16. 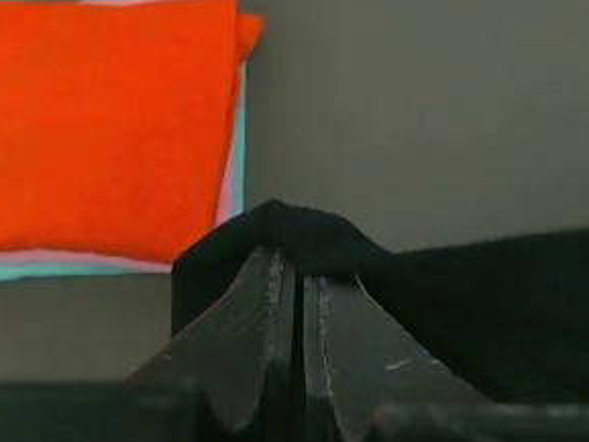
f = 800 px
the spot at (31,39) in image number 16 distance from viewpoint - 57.5 cm
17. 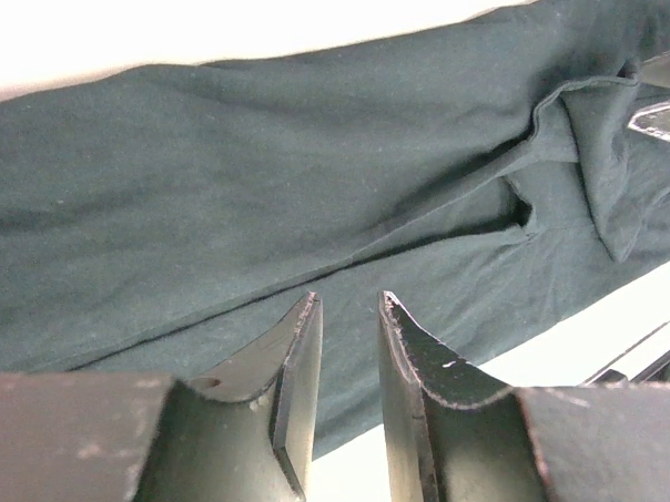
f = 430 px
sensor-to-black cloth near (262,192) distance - 21.0 cm
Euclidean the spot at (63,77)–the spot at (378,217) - 15.8 cm
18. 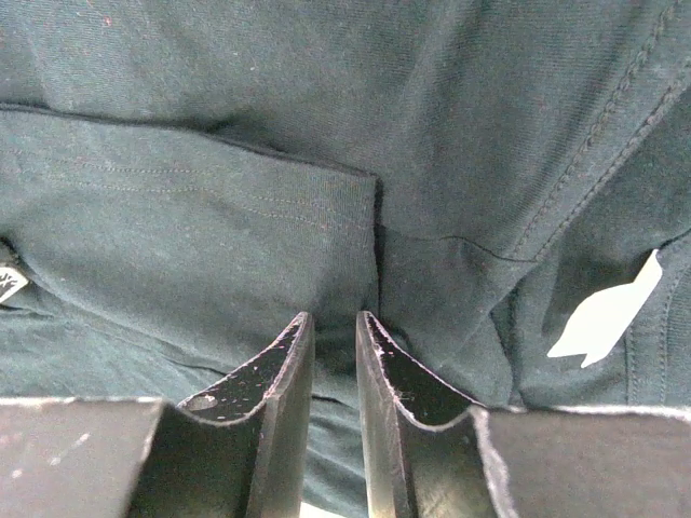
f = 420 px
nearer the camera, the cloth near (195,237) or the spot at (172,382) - the cloth near (195,237)
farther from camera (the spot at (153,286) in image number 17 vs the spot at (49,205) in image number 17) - the spot at (153,286) in image number 17
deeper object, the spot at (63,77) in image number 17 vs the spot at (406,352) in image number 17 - the spot at (63,77) in image number 17
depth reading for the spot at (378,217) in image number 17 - 24.4 cm
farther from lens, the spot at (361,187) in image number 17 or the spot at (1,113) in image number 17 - the spot at (361,187) in image number 17
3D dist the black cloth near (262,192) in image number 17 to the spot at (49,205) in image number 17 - 8.7 cm
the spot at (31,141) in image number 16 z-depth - 54.3 cm
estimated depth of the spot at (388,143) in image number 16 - 57.4 cm
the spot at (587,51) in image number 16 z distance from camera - 58.6 cm
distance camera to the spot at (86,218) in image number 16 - 51.8 cm
